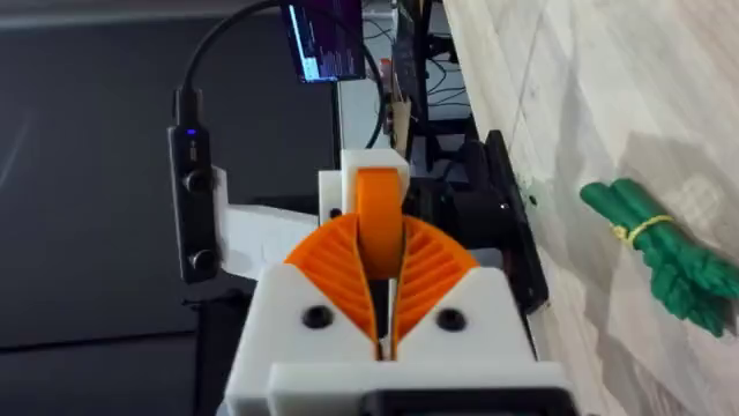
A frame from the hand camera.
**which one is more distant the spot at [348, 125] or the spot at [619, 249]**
spot at [348, 125]

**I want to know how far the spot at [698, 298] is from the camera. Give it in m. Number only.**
0.19

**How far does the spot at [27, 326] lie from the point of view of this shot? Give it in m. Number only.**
2.29

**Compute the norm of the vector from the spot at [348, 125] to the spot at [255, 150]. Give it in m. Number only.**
0.63

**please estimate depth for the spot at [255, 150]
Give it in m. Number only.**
2.79

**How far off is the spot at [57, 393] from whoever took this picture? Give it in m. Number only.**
2.15

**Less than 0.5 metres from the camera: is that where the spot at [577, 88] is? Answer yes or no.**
Yes.

